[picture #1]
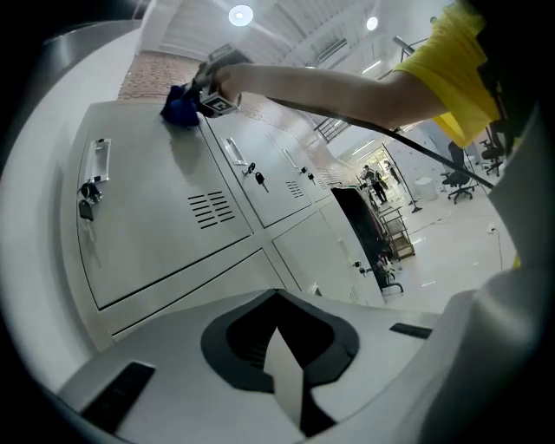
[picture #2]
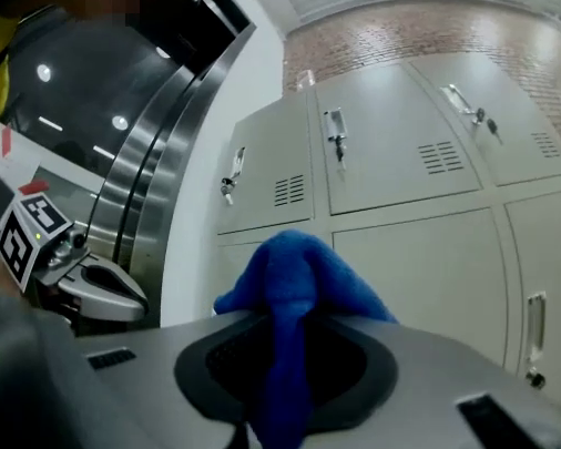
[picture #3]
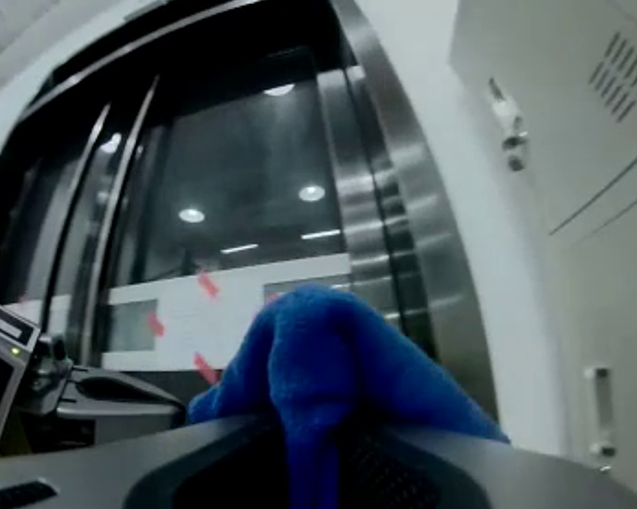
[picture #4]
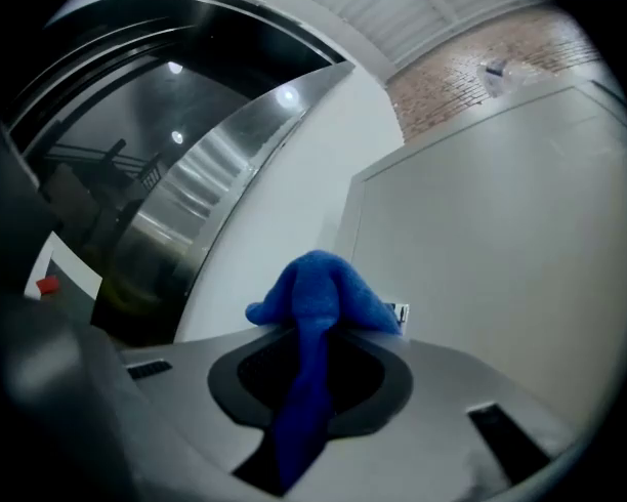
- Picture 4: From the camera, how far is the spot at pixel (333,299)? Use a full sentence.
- Relative to the camera, the spot at pixel (333,299) sits at a depth of 94 millimeters.
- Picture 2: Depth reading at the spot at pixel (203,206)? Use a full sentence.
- The camera's distance to the spot at pixel (203,206) comes out to 475 millimeters.
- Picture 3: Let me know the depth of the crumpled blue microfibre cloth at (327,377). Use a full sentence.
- The photo places the crumpled blue microfibre cloth at (327,377) at a depth of 90 millimeters.
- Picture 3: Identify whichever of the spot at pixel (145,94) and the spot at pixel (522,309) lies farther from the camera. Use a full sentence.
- In terms of distance to the camera, between the spot at pixel (145,94) and the spot at pixel (522,309) the larger belongs to the spot at pixel (145,94).
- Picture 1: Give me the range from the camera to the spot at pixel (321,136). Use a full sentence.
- The spot at pixel (321,136) lies at roughly 4270 millimeters from the camera.
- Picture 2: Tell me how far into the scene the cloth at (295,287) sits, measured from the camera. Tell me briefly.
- The cloth at (295,287) sits 92 millimeters from the camera.
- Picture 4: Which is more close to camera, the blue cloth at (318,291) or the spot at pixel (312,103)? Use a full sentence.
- Measured from the camera, the closer of the blue cloth at (318,291) and the spot at pixel (312,103) is the blue cloth at (318,291).
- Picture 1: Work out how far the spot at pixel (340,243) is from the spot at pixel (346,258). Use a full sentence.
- In the real scene, the spot at pixel (340,243) and the spot at pixel (346,258) are separated by 67 millimeters, point to point.
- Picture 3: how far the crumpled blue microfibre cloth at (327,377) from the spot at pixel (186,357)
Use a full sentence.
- A straight line from the crumpled blue microfibre cloth at (327,377) to the spot at pixel (186,357) would be 653 millimeters long.
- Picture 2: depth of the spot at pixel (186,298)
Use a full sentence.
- The distance between the lens and the spot at pixel (186,298) is 381 millimeters.
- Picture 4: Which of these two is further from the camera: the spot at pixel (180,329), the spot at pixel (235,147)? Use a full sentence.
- Given the spot at pixel (180,329) and the spot at pixel (235,147), the farther one from the lens is the spot at pixel (235,147).
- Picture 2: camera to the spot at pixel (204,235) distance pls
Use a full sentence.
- The spot at pixel (204,235) lies at roughly 451 millimeters from the camera.
